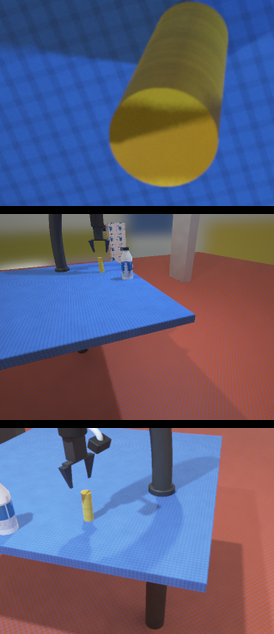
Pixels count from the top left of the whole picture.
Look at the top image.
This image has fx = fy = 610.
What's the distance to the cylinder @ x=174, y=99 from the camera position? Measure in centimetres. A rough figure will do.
~15 cm
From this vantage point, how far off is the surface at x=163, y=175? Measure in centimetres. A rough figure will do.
~16 cm
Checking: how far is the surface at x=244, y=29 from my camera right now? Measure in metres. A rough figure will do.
~0.23 m
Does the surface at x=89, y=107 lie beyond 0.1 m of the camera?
yep
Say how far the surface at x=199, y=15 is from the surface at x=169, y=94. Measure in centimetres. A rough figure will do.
~7 cm
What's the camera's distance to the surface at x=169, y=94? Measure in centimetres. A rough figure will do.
~15 cm
